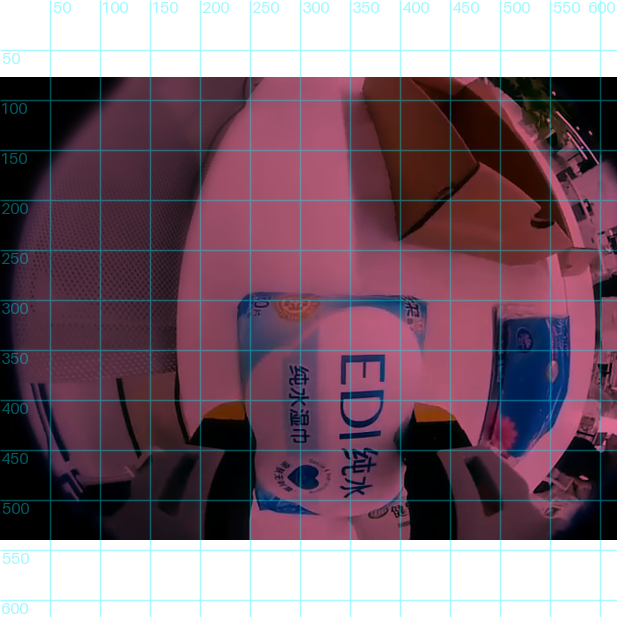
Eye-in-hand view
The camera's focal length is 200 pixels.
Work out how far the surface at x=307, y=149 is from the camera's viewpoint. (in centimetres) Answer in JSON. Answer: {"value_cm": 14.2}
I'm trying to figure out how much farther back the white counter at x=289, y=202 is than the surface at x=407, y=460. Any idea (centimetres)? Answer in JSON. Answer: {"value_cm": 6.7}
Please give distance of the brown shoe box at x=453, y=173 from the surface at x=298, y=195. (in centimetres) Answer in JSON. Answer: {"value_cm": 11.2}
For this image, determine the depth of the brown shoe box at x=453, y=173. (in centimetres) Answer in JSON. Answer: {"value_cm": 6.5}
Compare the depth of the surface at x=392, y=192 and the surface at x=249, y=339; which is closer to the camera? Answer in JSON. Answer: {"value": "surface at x=249, y=339"}
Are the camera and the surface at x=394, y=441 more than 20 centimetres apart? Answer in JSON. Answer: {"value": false}
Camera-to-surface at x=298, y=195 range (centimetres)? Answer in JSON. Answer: {"value_cm": 13.7}
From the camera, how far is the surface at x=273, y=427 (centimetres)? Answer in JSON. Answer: {"value_cm": 6.9}
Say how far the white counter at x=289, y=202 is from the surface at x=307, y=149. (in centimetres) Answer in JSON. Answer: {"value_cm": 6.8}
